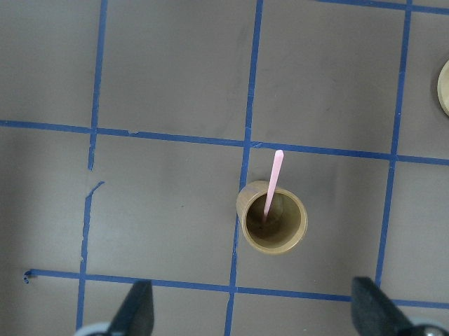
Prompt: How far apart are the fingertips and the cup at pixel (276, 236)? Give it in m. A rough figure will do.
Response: Approximately 0.31 m.

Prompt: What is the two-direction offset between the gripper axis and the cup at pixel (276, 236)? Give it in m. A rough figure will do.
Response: 0.06 m to the right; 0.07 m down.

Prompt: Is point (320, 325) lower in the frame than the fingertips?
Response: Yes.

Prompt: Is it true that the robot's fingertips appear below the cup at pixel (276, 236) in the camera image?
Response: Yes.

